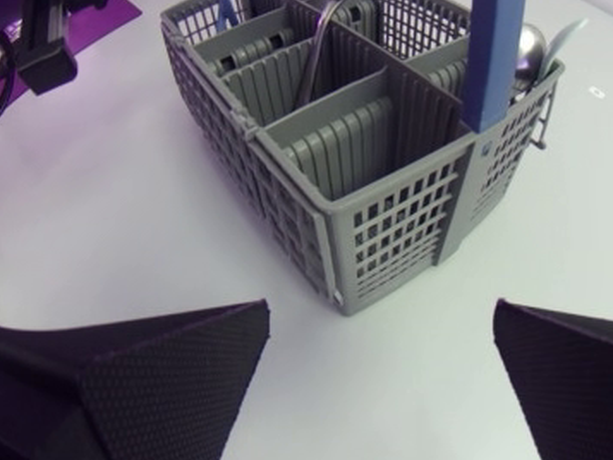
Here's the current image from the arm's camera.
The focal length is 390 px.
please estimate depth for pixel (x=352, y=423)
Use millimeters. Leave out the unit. 193
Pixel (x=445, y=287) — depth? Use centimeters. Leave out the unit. 22.6
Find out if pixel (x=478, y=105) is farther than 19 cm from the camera Nope
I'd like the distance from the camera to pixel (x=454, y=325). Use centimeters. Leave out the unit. 21.3
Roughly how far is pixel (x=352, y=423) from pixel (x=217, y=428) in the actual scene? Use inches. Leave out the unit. 5.4
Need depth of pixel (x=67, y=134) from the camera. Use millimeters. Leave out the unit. 371
